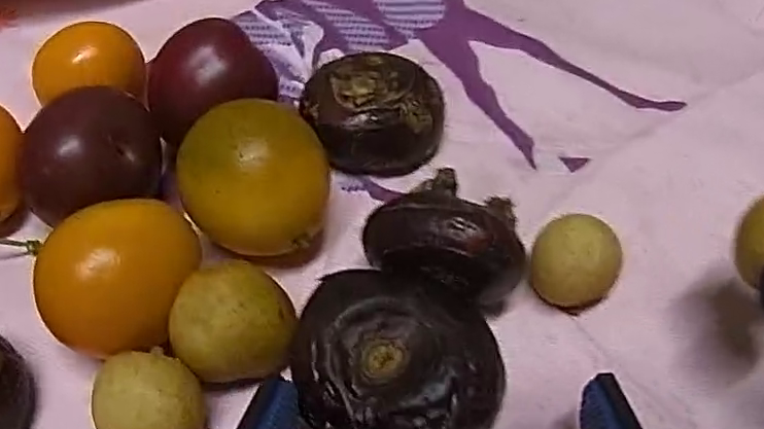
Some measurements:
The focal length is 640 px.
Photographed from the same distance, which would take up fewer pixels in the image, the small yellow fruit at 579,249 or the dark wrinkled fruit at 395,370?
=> the small yellow fruit
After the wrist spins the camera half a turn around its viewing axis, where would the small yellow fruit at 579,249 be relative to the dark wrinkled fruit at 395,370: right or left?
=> left
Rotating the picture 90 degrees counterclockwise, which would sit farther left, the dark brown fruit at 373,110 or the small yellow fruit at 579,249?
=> the dark brown fruit
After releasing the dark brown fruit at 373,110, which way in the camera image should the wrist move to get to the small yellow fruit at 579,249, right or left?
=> right
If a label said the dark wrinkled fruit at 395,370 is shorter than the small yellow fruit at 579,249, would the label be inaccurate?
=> yes
